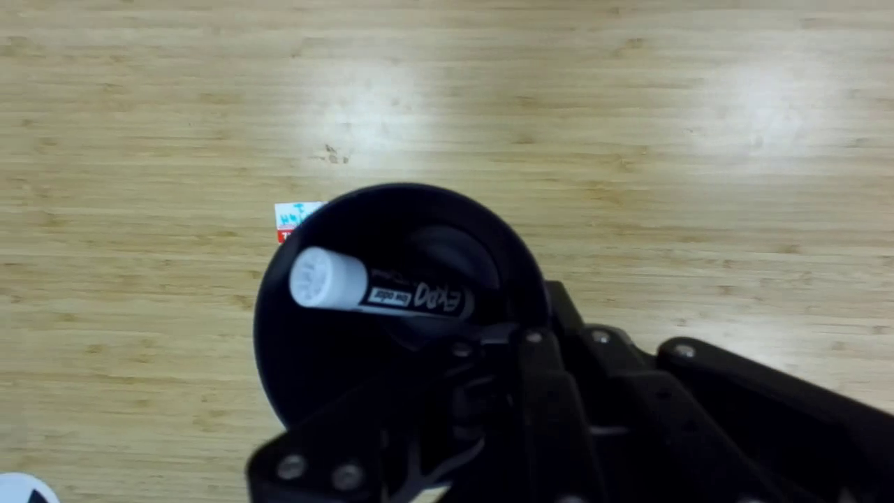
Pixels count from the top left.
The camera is 460 mm above the table.
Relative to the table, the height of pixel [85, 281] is 0 mm.
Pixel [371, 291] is 294 mm above the table.
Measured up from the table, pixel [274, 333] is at 298 mm.
